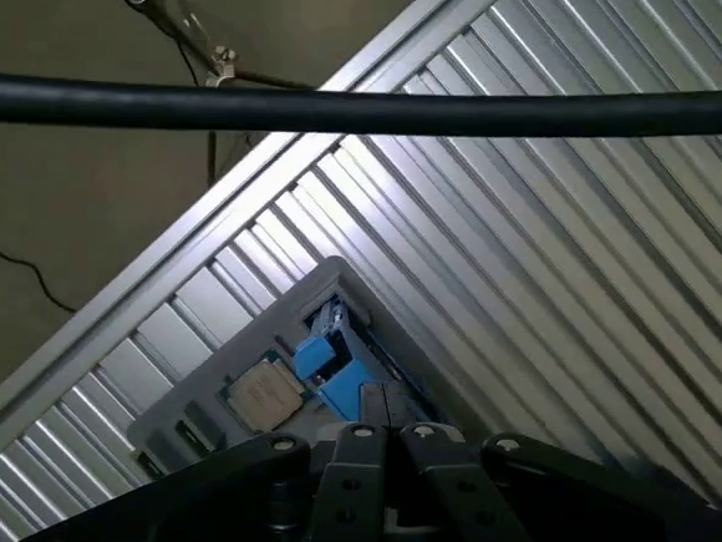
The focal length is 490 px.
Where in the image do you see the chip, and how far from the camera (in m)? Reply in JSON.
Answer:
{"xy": [265, 395], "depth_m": 0.336}

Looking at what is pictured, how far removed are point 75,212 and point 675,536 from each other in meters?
1.36

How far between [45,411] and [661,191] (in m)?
0.48

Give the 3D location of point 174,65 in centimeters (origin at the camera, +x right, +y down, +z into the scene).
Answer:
(-45.2, -49.9, 116.2)

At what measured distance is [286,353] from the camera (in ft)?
1.10

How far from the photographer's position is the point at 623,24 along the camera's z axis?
0.34 metres

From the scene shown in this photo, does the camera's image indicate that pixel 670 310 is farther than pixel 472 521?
Yes

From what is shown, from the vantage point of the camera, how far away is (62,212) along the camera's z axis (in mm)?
1189

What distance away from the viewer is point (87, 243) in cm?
119.2

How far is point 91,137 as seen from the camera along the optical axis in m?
1.18

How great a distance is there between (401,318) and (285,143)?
14.8 cm

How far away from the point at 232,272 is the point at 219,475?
0.879 ft

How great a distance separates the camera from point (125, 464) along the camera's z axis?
1.186 feet

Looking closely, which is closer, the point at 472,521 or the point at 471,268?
the point at 472,521

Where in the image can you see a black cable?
(346,112)

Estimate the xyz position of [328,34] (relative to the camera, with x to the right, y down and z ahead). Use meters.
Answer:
(-0.080, -0.572, 1.171)

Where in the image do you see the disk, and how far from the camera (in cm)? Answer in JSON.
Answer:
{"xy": [344, 388], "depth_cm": 19.0}

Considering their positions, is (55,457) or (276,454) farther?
(55,457)

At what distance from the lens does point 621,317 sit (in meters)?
0.36

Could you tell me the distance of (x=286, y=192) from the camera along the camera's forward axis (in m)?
0.34
